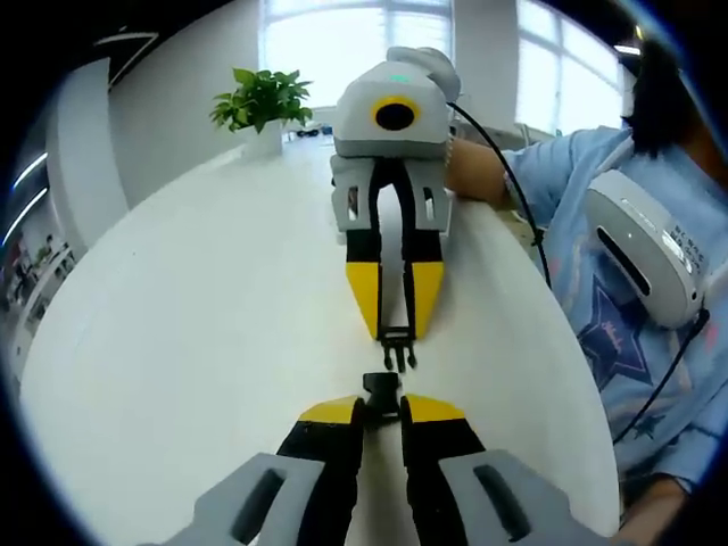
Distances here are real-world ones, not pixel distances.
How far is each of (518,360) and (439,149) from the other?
14.4cm

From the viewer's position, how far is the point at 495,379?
0.413 ft

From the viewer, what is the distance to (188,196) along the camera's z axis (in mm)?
456

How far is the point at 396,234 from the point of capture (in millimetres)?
237

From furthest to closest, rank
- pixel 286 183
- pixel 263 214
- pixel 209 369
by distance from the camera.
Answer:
pixel 286 183, pixel 263 214, pixel 209 369

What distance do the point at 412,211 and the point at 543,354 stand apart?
13.4 centimetres

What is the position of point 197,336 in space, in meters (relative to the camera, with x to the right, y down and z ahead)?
(-0.141, 0.041, 0.151)

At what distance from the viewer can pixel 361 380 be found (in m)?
0.131

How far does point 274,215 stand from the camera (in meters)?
0.300

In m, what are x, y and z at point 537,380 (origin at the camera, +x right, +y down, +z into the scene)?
(0.105, 0.062, 0.120)

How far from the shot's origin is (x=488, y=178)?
0.277m

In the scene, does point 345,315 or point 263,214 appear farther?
point 263,214

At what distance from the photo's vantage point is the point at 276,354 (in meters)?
0.144

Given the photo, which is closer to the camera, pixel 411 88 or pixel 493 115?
pixel 411 88

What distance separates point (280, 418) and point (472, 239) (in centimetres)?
23.7

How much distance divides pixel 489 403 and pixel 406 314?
80 millimetres

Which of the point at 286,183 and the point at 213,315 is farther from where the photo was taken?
the point at 286,183

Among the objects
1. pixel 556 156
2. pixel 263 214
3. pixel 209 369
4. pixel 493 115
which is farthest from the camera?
pixel 493 115

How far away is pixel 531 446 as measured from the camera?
0.090 metres

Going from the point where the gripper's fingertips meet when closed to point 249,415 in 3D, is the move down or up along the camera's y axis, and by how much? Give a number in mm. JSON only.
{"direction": "down", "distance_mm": 25}

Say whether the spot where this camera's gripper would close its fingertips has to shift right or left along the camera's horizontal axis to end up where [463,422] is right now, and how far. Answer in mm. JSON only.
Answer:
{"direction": "right", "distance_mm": 36}

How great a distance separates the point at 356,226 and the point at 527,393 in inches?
5.74

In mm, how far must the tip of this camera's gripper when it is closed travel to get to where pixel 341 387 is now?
18

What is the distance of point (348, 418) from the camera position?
82 millimetres

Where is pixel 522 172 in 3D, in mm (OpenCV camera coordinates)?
(199, -151, 254)

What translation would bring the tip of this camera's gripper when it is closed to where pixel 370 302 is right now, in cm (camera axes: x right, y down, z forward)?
(0.0, -4.1, 0.9)
